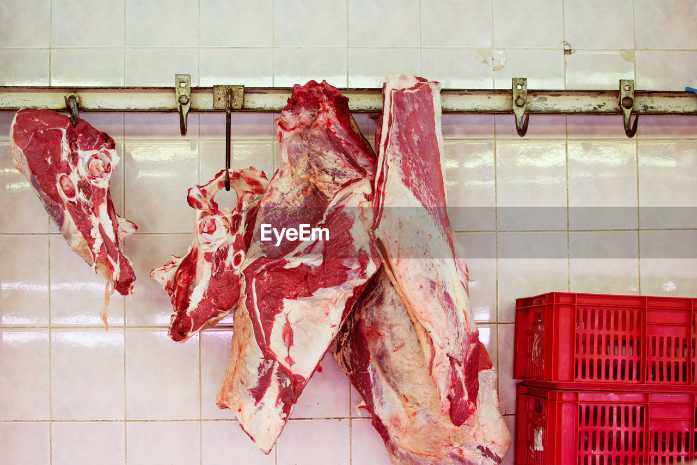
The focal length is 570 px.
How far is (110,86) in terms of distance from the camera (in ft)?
8.32

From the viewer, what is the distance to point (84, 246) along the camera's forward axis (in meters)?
2.44

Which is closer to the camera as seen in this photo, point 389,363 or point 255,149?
point 389,363

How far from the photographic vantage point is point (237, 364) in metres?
2.28

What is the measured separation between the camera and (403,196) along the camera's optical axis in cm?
209

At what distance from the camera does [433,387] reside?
7.36 ft

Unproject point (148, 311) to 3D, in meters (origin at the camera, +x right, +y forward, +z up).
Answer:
(-0.95, 2.73, -0.38)

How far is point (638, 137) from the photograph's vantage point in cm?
287

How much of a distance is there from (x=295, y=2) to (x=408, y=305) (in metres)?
1.64

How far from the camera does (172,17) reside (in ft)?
9.14

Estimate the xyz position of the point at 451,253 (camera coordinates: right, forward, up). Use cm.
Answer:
(38, 212, -8)

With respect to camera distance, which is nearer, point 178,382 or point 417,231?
point 417,231

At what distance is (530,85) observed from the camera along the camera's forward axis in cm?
284

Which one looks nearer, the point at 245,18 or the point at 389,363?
the point at 389,363

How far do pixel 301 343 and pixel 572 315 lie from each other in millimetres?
1141

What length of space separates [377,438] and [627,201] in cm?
170

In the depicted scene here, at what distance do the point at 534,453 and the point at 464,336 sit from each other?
31.9 inches

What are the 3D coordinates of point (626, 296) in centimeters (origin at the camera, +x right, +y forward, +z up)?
(115, 237, -26)

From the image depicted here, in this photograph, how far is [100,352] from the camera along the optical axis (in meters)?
2.73

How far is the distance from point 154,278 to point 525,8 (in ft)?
7.28

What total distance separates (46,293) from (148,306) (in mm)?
492
